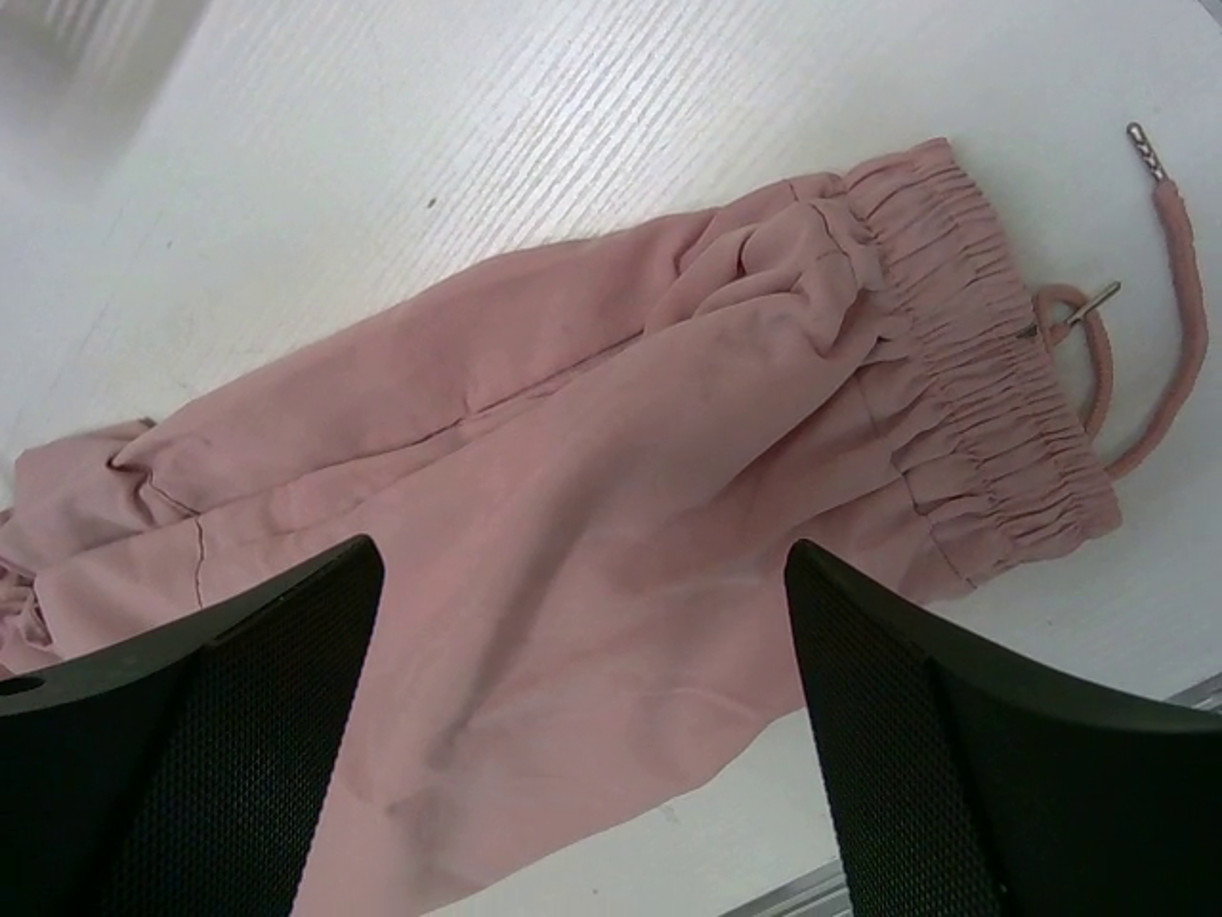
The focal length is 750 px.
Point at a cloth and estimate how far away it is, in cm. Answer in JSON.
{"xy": [566, 400], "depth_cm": 23.5}
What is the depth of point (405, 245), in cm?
27.2
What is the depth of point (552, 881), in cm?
36.3
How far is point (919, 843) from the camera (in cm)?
8.7
